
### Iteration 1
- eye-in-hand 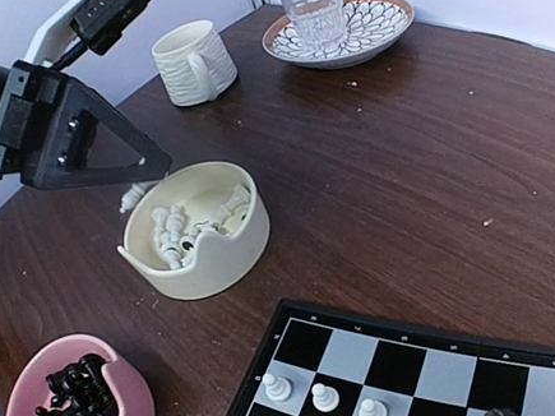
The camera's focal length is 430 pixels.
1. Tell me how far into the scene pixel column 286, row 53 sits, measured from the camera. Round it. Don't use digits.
fifty-six centimetres
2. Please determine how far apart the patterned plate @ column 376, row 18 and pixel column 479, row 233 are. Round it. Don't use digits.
thirty-nine centimetres

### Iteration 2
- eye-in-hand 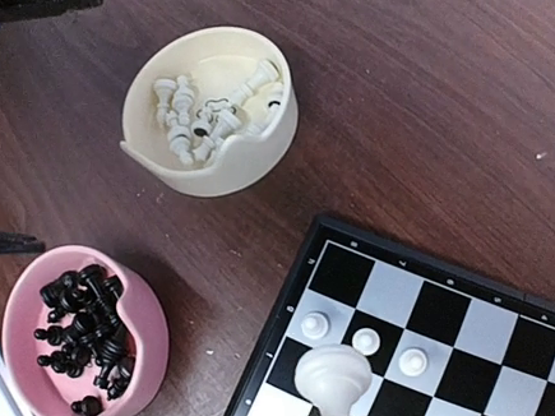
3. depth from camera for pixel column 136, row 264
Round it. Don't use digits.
thirty-one centimetres

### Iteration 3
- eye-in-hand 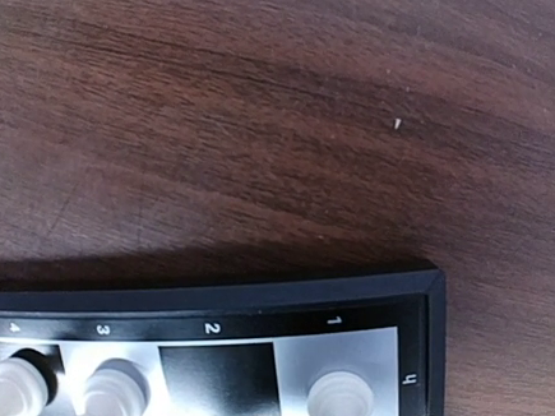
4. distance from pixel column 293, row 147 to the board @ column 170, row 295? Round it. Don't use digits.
five centimetres
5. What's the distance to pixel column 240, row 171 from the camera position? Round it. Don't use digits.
twelve centimetres
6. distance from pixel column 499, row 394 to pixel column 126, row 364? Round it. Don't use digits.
twelve centimetres
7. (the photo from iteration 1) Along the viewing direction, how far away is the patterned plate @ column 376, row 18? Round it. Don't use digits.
fifty-seven centimetres
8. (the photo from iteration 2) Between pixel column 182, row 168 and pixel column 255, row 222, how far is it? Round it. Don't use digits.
seven centimetres

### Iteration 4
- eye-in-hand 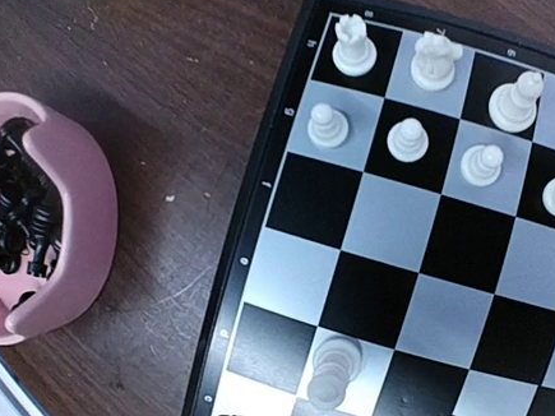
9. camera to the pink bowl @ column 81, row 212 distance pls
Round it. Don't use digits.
eighteen centimetres
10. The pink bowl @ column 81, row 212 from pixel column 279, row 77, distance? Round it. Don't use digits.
ten centimetres
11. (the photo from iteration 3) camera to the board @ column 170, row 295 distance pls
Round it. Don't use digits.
eleven centimetres
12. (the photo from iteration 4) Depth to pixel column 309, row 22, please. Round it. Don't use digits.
eighteen centimetres
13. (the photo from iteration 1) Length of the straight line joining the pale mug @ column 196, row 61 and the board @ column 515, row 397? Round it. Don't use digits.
forty-eight centimetres
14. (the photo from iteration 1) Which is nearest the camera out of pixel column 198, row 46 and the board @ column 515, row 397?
the board @ column 515, row 397
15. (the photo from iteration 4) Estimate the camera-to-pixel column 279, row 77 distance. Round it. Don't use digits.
eighteen centimetres
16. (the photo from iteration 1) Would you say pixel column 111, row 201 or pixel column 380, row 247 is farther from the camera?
pixel column 111, row 201
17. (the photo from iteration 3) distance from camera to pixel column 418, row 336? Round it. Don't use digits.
eleven centimetres
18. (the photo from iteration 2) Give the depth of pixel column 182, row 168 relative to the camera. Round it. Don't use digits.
thirty centimetres
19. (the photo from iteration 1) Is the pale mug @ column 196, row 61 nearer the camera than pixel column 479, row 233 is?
nope
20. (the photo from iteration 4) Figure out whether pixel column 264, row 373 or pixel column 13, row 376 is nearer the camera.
pixel column 264, row 373
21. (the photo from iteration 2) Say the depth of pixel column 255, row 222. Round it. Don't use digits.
thirty centimetres
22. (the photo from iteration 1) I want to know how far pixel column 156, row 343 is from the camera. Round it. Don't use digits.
thirty-three centimetres
